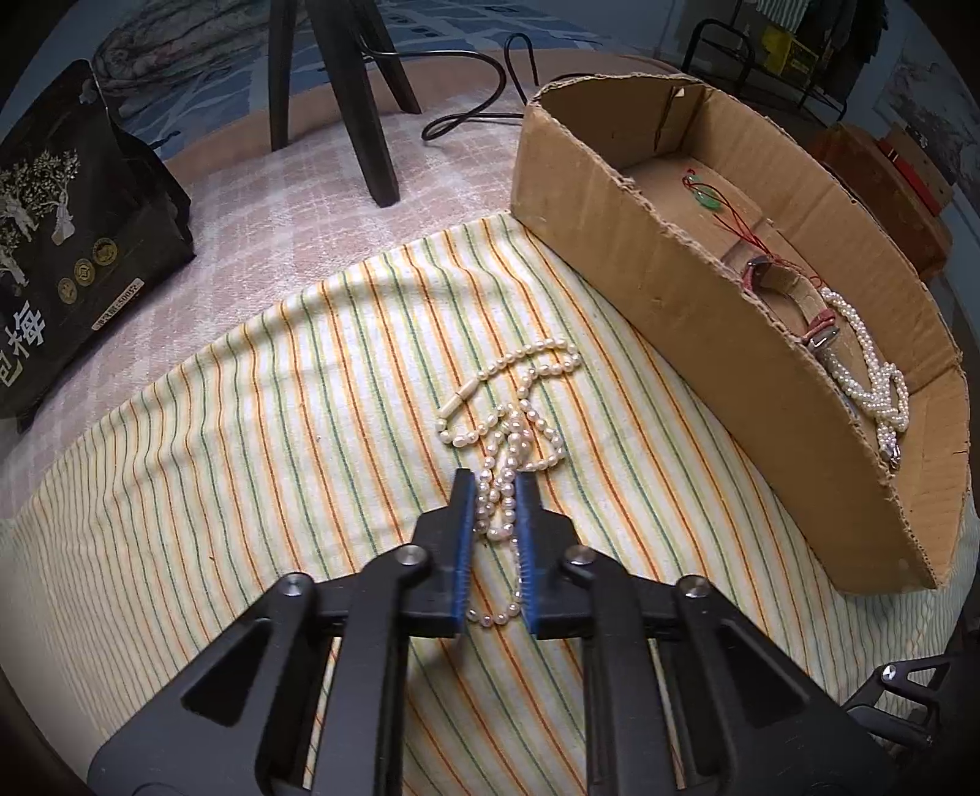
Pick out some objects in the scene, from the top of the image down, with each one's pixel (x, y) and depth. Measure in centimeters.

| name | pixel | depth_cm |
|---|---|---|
| red cord necklace | [710, 196] | 17.7 |
| pearl necklace | [510, 429] | 12.8 |

